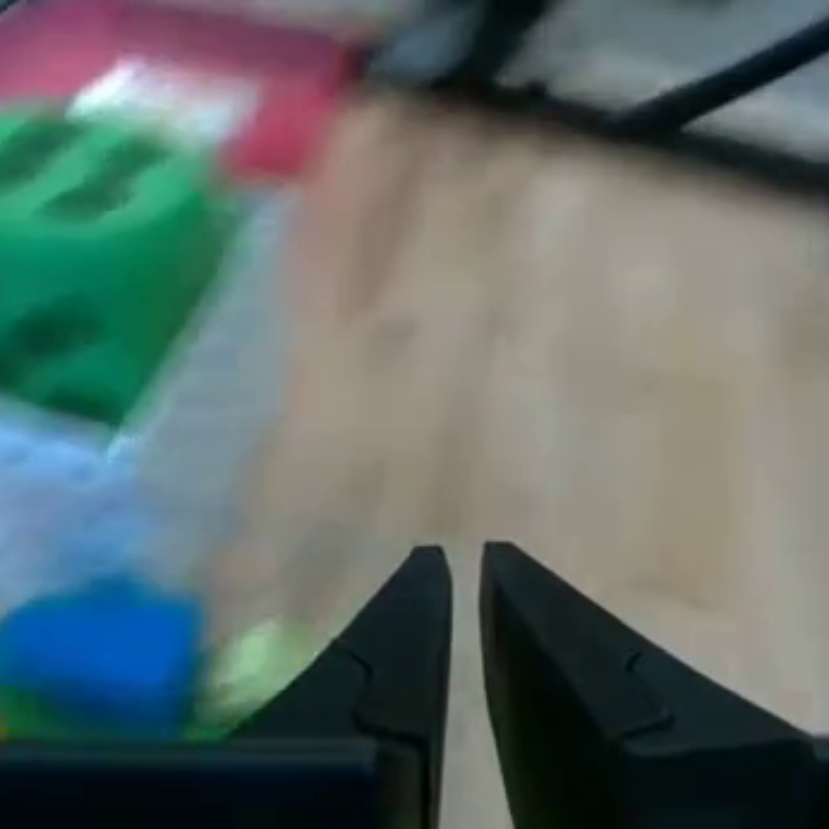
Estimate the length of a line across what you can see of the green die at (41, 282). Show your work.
Actual size ~ 8.6 cm
Endpoints: (7, 393), (91, 120)
Size in pixels = sqrt((91 - 7)**2 + (393 - 120)**2) = 286 px
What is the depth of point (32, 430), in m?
0.219
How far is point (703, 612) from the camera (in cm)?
35.1
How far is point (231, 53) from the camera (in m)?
0.611
